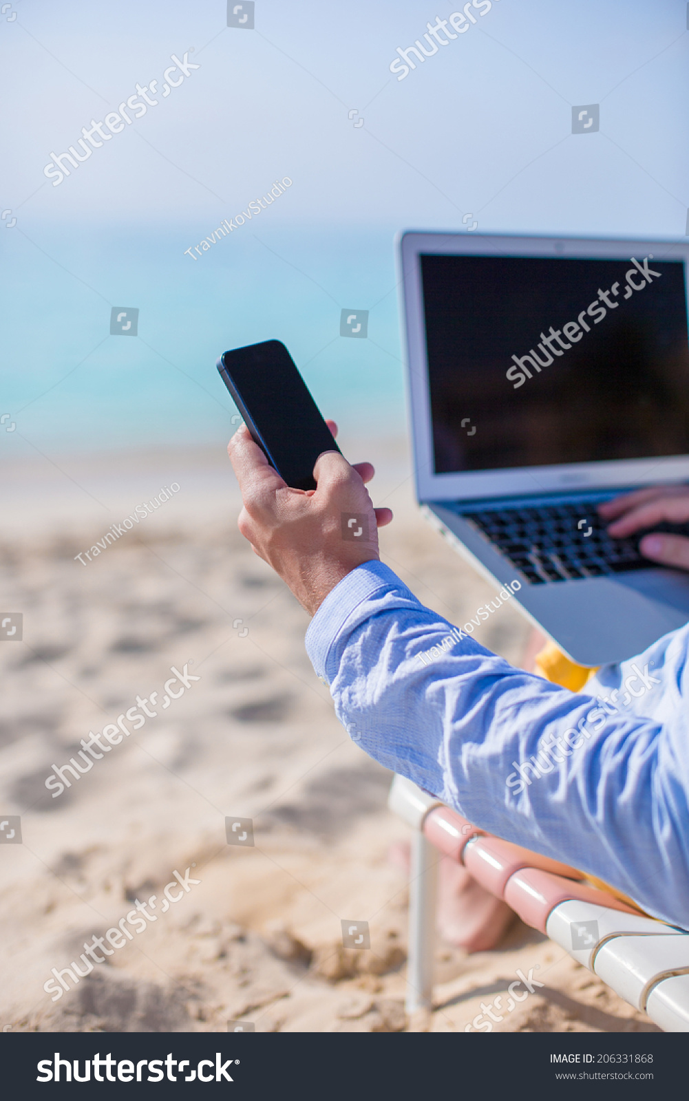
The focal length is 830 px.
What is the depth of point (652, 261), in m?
0.967
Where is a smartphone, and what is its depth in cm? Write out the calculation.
Pixel: (277, 410)
Endpoints: (244, 348), (315, 488)
Size in the image = sqrt((315 - 244)^2 + (488 - 348)^2) = 157 px
Actual size: about 12.1 cm
Depth = focal length * actual size / size in the image = 830 * 12.1 / 157 = 64.0 cm
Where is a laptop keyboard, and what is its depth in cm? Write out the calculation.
Pixel: (560, 541)
Endpoints: (466, 519), (688, 534)
Size in the image = sqrt((688 - 466)^2 + (534 - 519)^2) = 223 px
Actual size: about 23.0 cm
Depth = focal length * actual size / size in the image = 830 * 23.0 / 223 = 85.6 cm
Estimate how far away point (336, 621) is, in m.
0.494
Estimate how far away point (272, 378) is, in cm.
66.5
